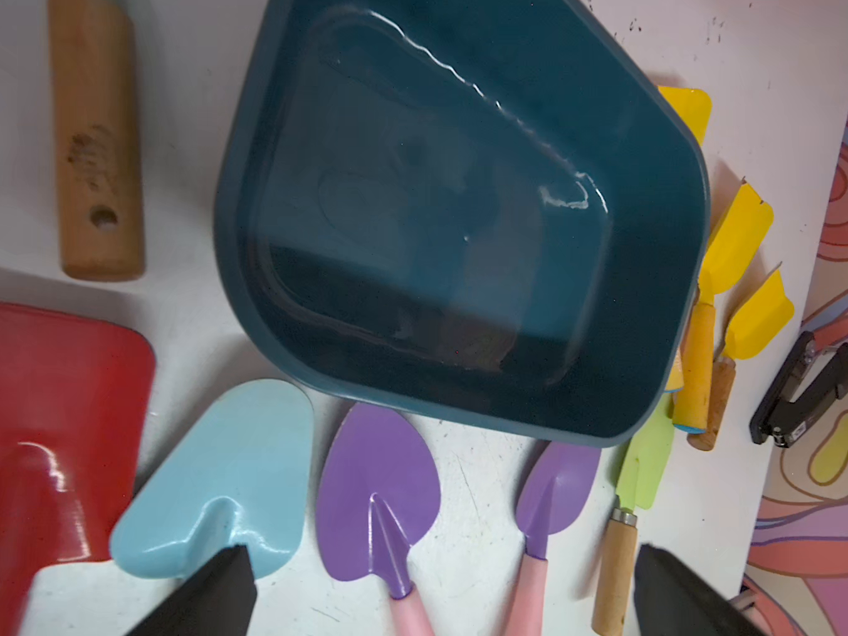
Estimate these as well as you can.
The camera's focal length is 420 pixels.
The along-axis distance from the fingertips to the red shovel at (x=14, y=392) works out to 0.052 meters.
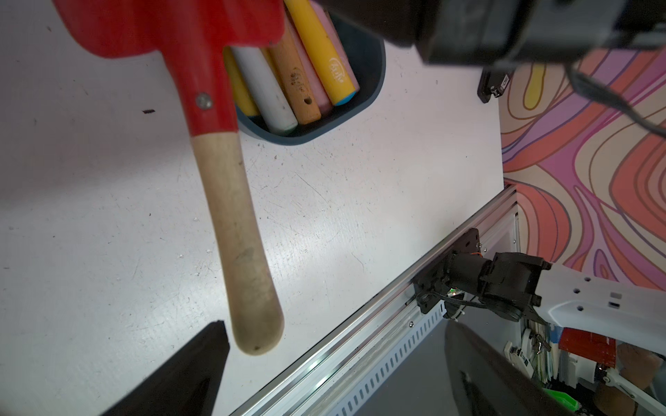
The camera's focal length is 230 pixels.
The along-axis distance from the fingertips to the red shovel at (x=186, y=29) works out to 0.035 meters.
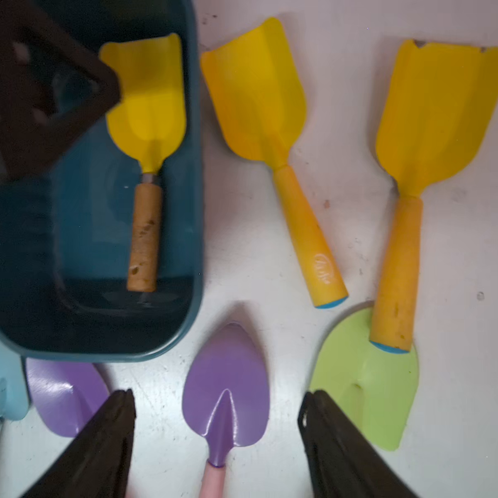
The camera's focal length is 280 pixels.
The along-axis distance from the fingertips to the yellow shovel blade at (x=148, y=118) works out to 0.187 meters.
